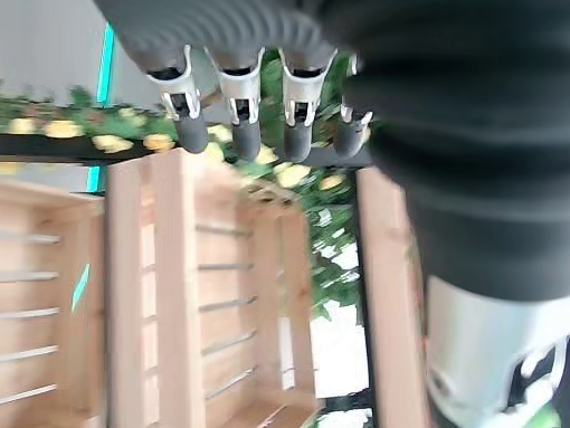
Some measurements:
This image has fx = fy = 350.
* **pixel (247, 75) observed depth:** 14 centimetres
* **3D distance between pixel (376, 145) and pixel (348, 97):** 1 centimetre
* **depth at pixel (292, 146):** 18 centimetres
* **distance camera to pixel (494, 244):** 6 centimetres
